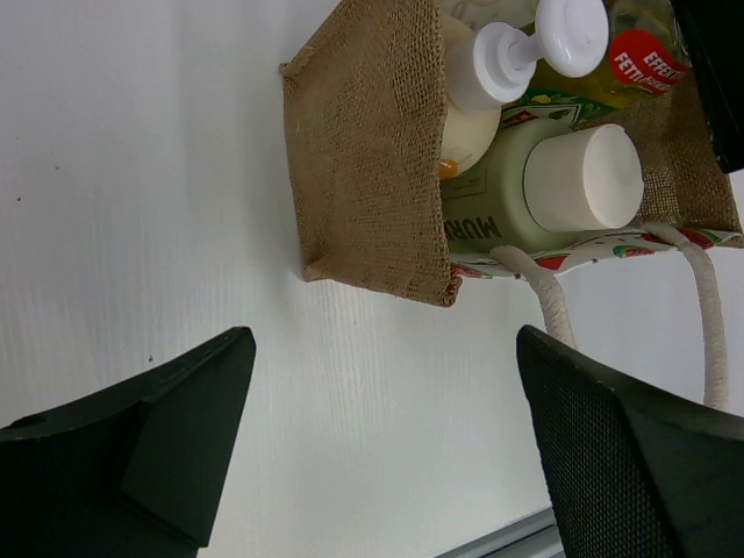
left/right shift for the white cap at (x=582, y=174) = right by 8.6 centimeters
the cream bottle at (x=549, y=183) side relative to gripper (left/right) = right
jaw tips to the white cap at (x=582, y=174) forward along the gripper's axis = 7.9 centimeters
measured depth of the bag at (x=365, y=109) = 20.1 centimeters
